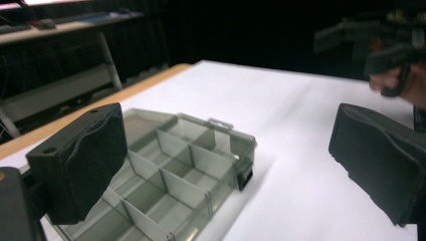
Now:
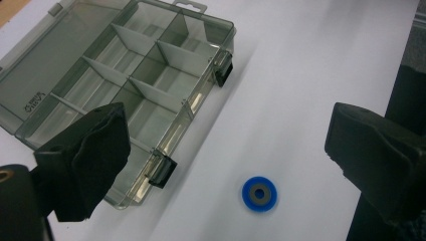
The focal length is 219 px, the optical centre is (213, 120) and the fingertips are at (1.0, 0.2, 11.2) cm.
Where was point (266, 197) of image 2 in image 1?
out of view
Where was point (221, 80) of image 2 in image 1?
[242, 184]
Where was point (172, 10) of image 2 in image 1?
[205, 125]
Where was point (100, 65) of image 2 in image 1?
[139, 157]
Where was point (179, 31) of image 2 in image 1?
[207, 143]
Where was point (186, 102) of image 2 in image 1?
[209, 194]
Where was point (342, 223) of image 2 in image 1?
out of view
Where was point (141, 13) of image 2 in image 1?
[178, 127]
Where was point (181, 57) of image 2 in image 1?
[208, 160]
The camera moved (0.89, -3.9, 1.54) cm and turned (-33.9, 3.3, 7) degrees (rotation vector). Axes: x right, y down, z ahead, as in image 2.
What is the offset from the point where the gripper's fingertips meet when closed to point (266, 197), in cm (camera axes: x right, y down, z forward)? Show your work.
Same point in image 1: out of view, so can't triangulate
Depth ≈ 18.4 cm
Right of the camera = (x - centre x) * depth / focal length = (266 - 213) * 18.4 / 219 = 4.5 cm
Down from the camera = (y - centre y) * depth / focal length = (197 - 120) * 18.4 / 219 = 6.5 cm
From the fingertips = (right, down, depth) - fingertips = (4.5, 6.5, 18.4) - (1.0, 0.2, 11.2) = (3.5, 6.3, 7.2) cm
Would closing now pinch that exact spot? no
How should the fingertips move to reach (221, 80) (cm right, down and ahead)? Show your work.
Same point in image 1: (242, 184)
Lens distortion: small
Corrected for the turn = (242, 184) rotated by (33.9, -3.3, -7) degrees = (229, 47)
Disparity in y = 47 - 80 = -33 px
Pixels from centre = 47 - 120 = -73 px
Depth = (focal length * move down - pixels from centre * move ahead) / disparity = (219 * (-3.9) - (-73) * 1.54) / (-33) = (-854.1 - (-112.42)) / (-33) = -741.68 / (-33) = 22.5 cm
Right of the camera = (x - centre x) * depth / focal length = (221 - 213) * 22.5 / 219 = 0.8 cm
Down from the camera = (y - centre y) * depth / focal length = (80 - 120) * 22.5 / 219 = -4.1 cm
From the fingertips = (right, down, depth) - fingertips = (0.8, -4.1, 22.5) - (1.0, 0.2, 11.2) = (-0.2, -4.3, 11.3) cm
Would closing now pinch that exact spot? no
